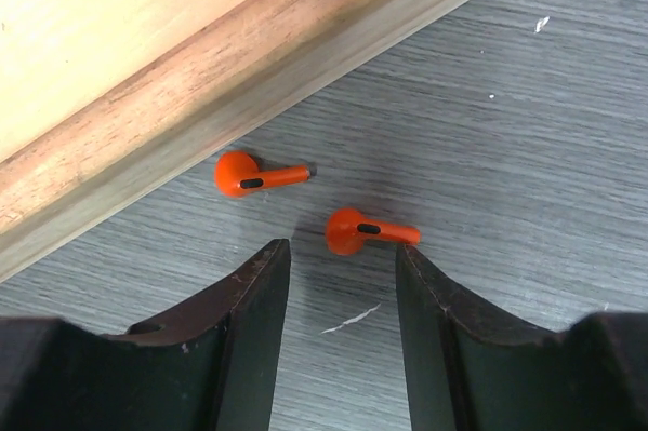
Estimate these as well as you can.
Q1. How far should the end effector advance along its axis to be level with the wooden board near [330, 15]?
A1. approx. 1.3 cm

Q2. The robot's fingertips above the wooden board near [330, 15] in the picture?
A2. no

